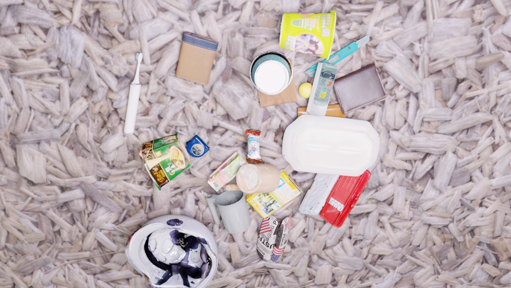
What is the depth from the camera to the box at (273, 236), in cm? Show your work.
Opposite edges: (274, 216), (265, 261)
Actual span across the line of sight ≈ 14.2 cm
Span in the image = sqrt((274 - 265)^2 + (261 - 216)^2) = 46 px
Focal length ≈ 370 px
Depth = focal length * actual span / span in the image = 370 * 14.2 / 46 = 114.2 cm
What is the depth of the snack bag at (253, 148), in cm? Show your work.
Opposite edges: (253, 129), (254, 163)
Actual span across the line of sight ≈ 9.2 cm
Span in the image = sqrt((254 - 253)^2 + (163 - 129)^2) = 34 px
Depth = focal length * actual span / span in the image = 370 * 9.2 / 34 = 100.1 cm
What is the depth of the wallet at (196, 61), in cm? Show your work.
Opposite edges: (201, 35), (189, 80)
Actual span across the line of sight ≈ 11.7 cm
Span in the image = sqrt((201 - 189)^2 + (80 - 35)^2) = 47 px
Depth = focal length * actual span / span in the image = 370 * 11.7 / 47 = 92.1 cm
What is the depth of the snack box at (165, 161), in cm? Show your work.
Opposite edges: (146, 142), (166, 183)
Actual span across the line of sight ≈ 12.4 cm
Span in the image = sqrt((166 - 146)^2 + (183 - 142)^2) = 46 px
Depth = focal length * actual span / span in the image = 370 * 12.4 / 46 = 99.7 cm
